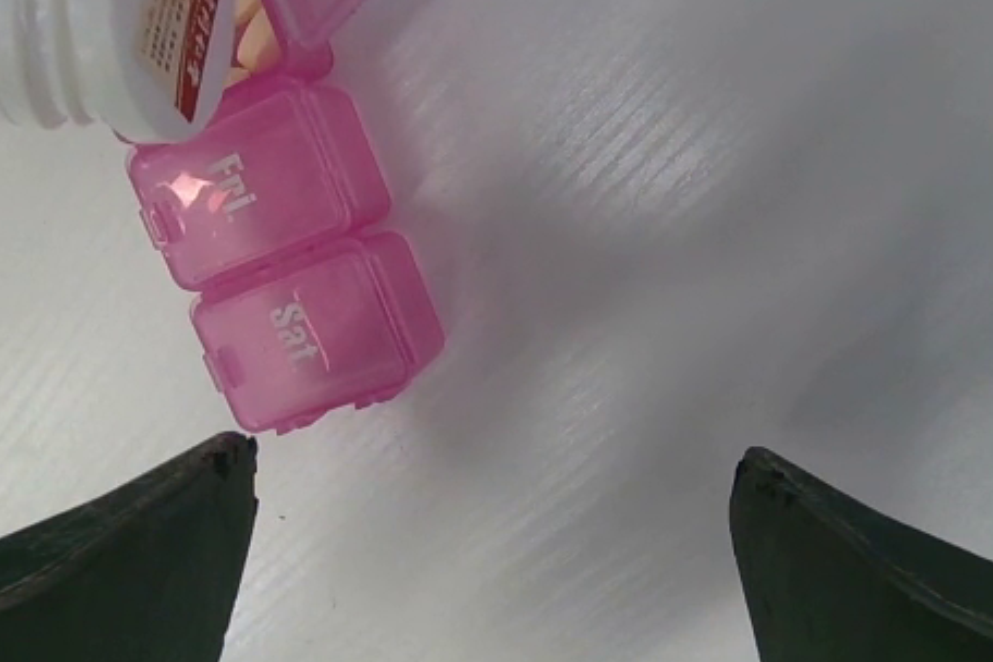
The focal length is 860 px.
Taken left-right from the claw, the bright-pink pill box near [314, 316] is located 3.0 cm to the left.
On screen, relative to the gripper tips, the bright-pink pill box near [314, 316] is higher.
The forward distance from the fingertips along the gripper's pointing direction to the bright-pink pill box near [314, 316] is 1.9 cm.
